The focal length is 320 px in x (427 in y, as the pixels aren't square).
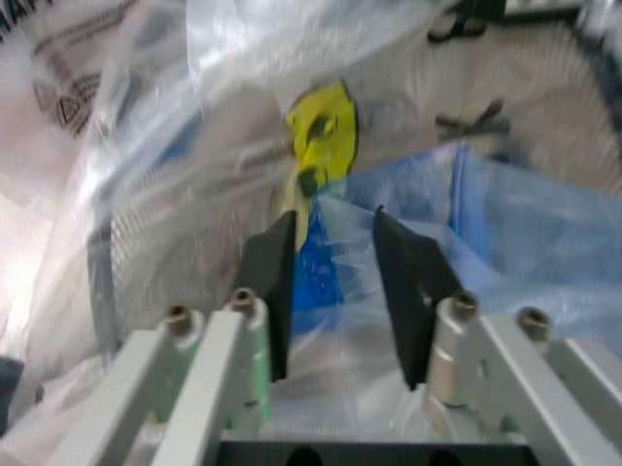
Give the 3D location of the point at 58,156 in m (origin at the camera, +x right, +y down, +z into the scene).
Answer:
(-0.226, -0.052, 0.280)

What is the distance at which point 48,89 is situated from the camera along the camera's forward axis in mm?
267

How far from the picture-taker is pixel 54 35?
25.7cm

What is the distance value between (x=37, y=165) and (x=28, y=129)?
2.2cm

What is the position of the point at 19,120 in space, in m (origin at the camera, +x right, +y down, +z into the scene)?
(-0.231, -0.068, 0.250)

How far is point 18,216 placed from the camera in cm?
31.3

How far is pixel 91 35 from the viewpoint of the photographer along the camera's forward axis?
0.884 feet

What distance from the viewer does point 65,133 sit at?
0.935 feet

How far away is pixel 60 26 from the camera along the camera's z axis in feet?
0.84

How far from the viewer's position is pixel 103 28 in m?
0.27

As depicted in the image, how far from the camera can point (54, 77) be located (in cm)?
26.9

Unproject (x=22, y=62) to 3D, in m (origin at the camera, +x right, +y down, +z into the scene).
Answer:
(-0.228, -0.102, 0.248)

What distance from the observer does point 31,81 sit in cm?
25.6
